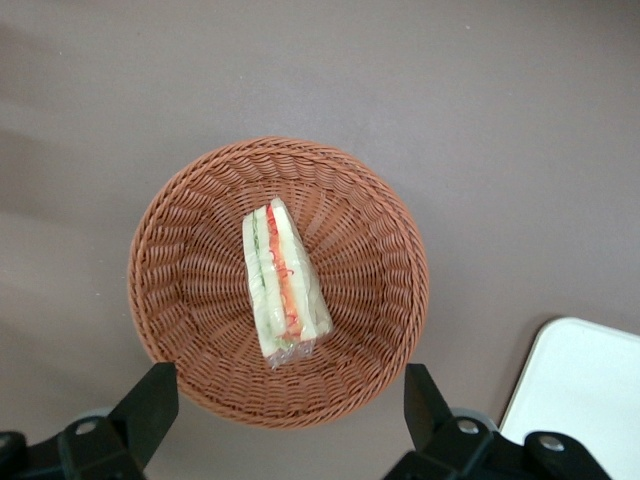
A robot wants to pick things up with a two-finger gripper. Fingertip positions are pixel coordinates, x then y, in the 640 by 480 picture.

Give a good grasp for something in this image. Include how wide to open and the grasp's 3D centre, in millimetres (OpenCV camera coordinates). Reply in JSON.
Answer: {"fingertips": [[242, 320], [324, 279]], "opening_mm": 81, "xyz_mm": [-34, 47, 332]}

